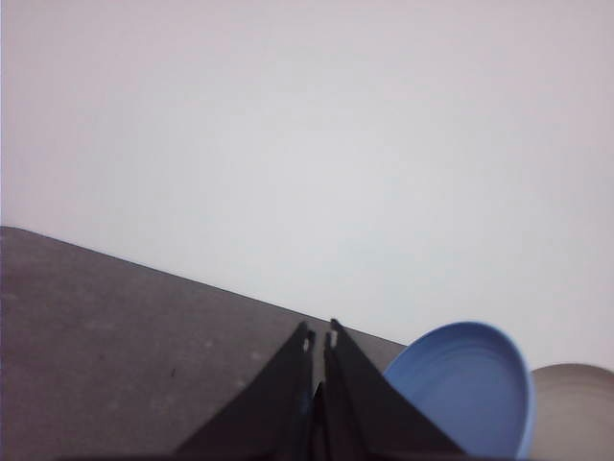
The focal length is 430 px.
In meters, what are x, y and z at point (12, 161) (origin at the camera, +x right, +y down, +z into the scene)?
(-0.482, -0.107, 0.688)

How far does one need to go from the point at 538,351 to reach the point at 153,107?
32.80 inches

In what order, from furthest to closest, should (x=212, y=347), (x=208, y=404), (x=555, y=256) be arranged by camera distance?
1. (x=555, y=256)
2. (x=212, y=347)
3. (x=208, y=404)

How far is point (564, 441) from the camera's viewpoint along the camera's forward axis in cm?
43.0

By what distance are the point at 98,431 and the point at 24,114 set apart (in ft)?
1.736

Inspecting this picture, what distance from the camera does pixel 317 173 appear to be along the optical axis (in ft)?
2.406

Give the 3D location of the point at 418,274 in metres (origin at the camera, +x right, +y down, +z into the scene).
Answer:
(0.181, 0.081, 0.797)

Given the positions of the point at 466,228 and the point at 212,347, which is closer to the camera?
the point at 212,347

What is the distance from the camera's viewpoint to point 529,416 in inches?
12.42

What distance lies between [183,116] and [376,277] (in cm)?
42.6

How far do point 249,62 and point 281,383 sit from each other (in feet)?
2.189

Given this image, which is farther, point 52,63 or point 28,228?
point 28,228

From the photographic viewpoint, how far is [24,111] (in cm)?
67.1

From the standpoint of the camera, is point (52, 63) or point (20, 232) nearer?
point (52, 63)

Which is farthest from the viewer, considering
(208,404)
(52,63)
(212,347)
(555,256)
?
(555,256)

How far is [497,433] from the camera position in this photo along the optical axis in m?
0.342

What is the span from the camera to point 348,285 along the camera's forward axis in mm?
792

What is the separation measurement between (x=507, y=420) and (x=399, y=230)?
17.89 inches

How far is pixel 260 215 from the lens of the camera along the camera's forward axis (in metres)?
0.744

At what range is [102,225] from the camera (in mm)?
726

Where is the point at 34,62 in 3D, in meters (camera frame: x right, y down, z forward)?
(-0.428, -0.250, 0.654)

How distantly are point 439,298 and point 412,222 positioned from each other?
15.9cm

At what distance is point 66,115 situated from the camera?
0.677 m
